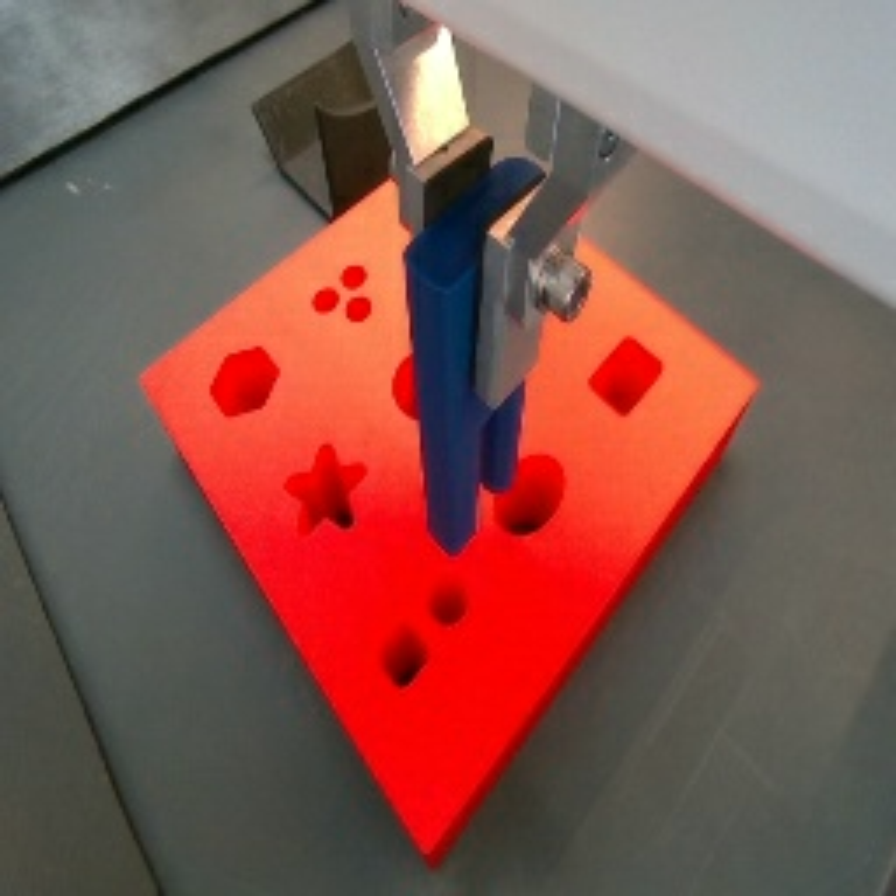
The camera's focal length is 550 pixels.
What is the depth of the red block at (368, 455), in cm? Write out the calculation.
True size ≈ 23.6 cm
Opposite edges: (193, 334), (604, 619)
Apparent size = √((604 − 193)² + (619 − 334)²) = 500 px
Distance = focal length × true size / apparent size = 550 × 23.6 / 500 = 26.0 cm
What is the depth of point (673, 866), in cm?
22.8
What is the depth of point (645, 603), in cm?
27.7
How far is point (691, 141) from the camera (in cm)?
6.4
